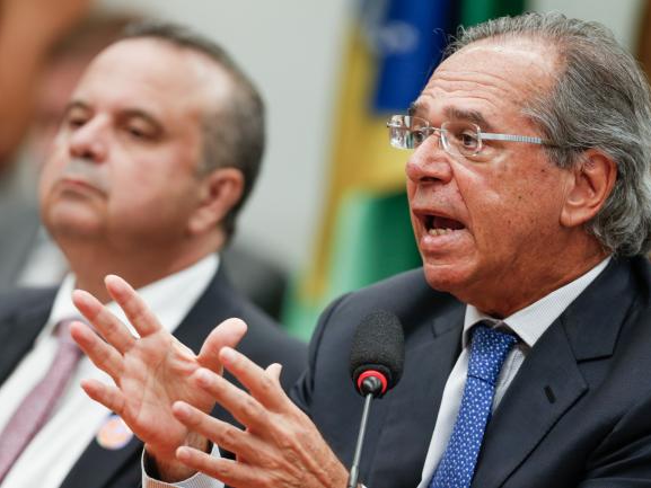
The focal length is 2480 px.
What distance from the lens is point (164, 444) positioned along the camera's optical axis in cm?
483

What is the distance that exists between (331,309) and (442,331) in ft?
1.73

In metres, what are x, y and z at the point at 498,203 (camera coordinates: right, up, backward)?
(0.36, 0.08, -5.12)

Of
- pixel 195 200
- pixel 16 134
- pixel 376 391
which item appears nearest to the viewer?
pixel 376 391

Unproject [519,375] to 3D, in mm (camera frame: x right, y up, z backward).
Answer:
(396, -270, -5062)

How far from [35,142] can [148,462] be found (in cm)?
759

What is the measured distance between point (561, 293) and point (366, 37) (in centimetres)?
566

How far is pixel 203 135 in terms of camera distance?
7059 millimetres

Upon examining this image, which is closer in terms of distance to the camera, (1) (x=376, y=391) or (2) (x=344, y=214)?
(1) (x=376, y=391)

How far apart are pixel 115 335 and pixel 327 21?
24.2ft

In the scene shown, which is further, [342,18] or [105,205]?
[342,18]

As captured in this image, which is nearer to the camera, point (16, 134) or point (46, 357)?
point (46, 357)

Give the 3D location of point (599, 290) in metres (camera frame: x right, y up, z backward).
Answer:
(0.58, -0.10, -5.22)

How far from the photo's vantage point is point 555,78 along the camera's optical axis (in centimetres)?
518

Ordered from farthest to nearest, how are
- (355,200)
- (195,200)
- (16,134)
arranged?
1. (16,134)
2. (355,200)
3. (195,200)

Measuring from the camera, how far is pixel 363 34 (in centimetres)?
1086

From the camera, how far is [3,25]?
13214mm

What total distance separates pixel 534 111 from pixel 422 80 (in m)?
5.25

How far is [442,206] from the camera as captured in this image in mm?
5164

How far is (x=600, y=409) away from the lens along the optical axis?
478 centimetres

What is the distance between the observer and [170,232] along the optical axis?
6.92 m

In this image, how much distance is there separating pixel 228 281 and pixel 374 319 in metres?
2.22

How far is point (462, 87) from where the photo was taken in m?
5.28
